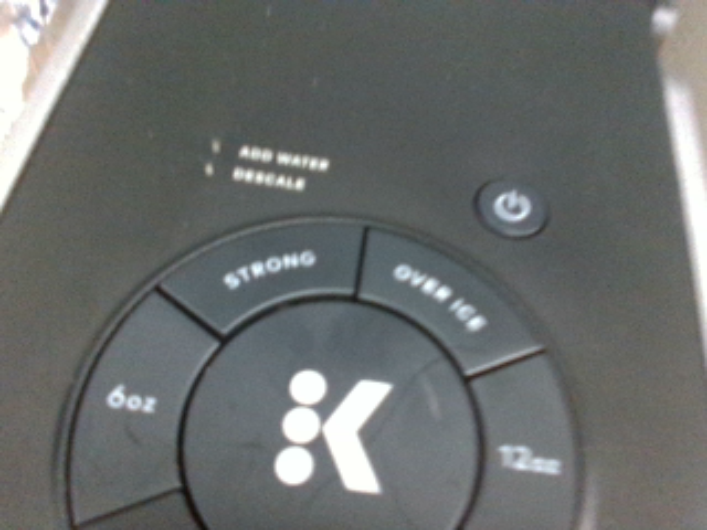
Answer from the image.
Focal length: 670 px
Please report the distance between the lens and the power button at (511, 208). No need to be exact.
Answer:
Roughly 11 centimeters from the viewpoint.
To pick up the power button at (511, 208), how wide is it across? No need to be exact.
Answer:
Approximately 1 centimeter.
